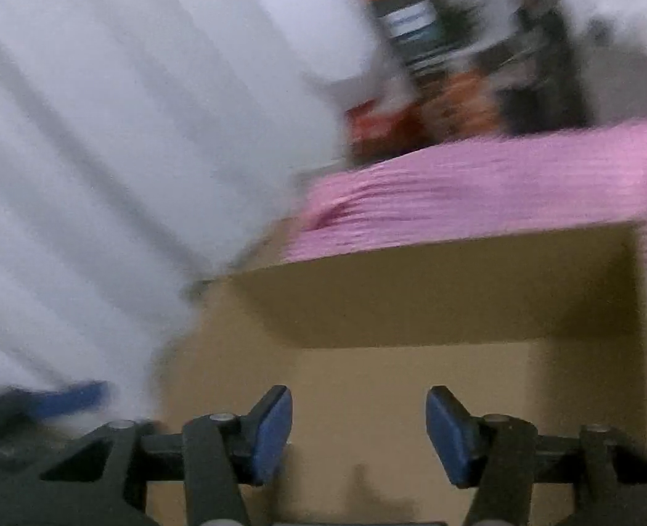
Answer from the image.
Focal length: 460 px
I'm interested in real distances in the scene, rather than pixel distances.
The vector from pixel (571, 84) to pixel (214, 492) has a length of 113.3 centimetres.
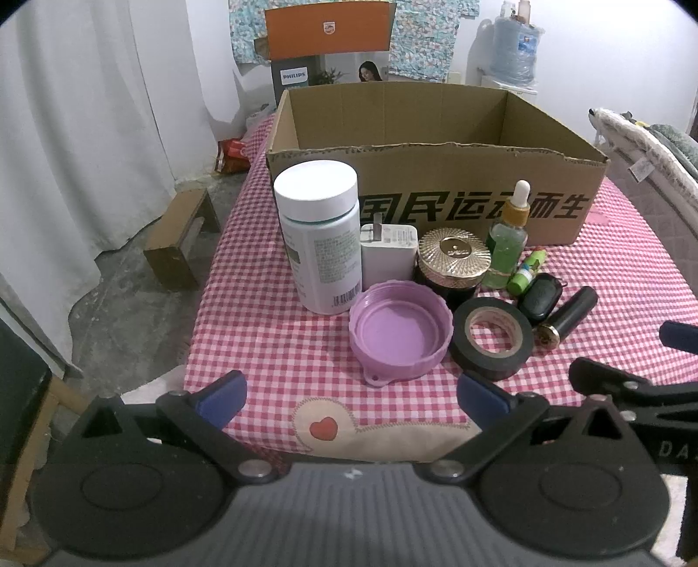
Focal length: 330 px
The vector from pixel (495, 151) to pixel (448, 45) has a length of 188.5 centimetres.
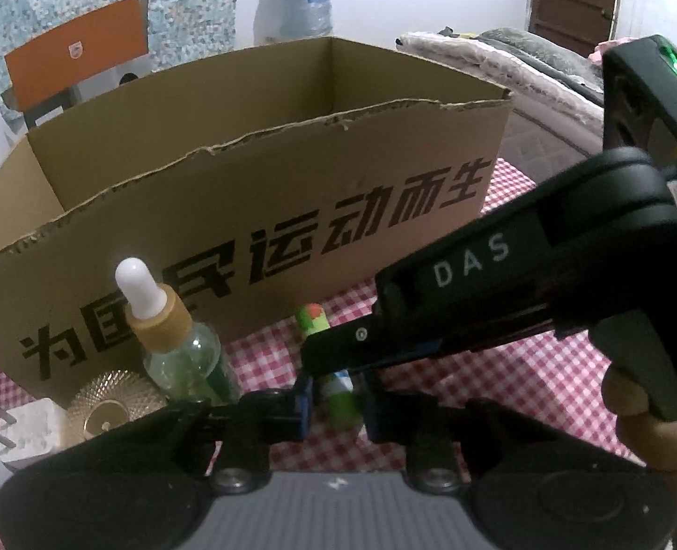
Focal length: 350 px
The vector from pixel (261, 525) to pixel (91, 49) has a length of 117.1 centimetres.
